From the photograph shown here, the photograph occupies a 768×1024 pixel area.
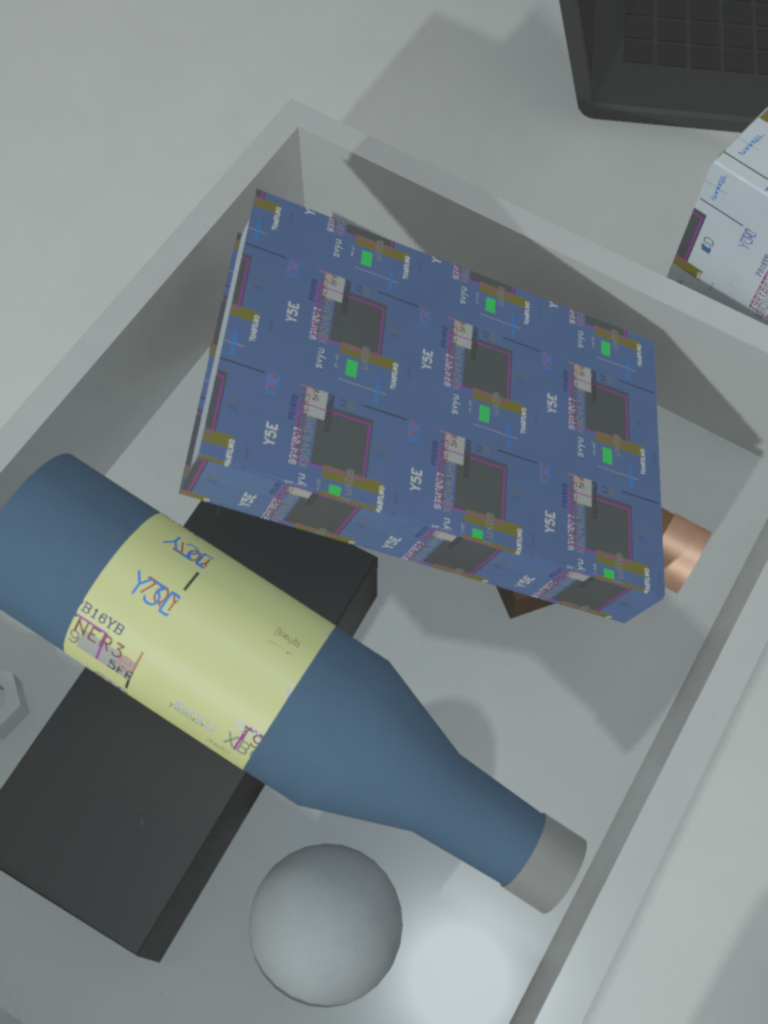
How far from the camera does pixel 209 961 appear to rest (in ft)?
1.397

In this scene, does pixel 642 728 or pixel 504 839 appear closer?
pixel 504 839

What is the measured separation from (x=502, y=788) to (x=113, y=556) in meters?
0.157

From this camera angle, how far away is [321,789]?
36.8 centimetres

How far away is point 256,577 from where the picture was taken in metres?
0.390

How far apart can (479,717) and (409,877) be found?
0.072 m

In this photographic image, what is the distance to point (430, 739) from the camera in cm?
37.9

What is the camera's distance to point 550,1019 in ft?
1.159

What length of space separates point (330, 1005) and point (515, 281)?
1.056 feet

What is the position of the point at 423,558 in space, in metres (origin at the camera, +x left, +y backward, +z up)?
(-0.015, -0.405, -0.017)

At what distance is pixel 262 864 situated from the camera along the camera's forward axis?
1.448ft

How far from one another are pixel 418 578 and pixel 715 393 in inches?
6.33

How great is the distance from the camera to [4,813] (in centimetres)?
40.3

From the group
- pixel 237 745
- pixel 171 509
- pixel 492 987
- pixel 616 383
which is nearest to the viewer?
pixel 237 745

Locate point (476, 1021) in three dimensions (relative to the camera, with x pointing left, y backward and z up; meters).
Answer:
(-0.035, -0.418, -0.194)

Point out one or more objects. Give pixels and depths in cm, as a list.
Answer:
- bottle (258, 676): 36.4 cm
- ball (325, 925): 37.9 cm

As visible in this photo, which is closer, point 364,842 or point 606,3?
point 364,842

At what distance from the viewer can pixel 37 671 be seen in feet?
1.556
